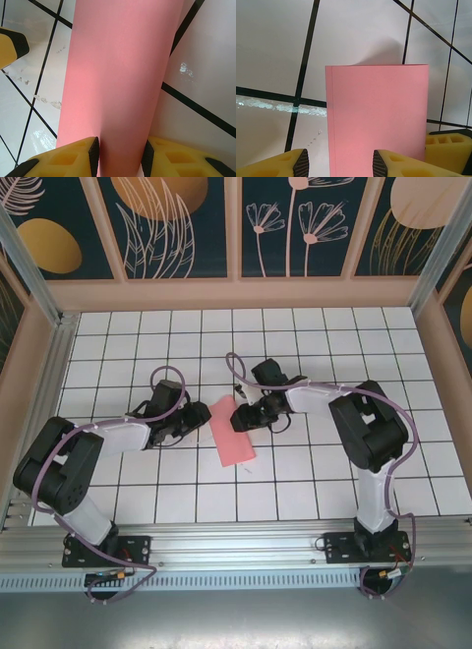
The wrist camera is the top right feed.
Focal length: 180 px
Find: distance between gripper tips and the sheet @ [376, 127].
59 millimeters
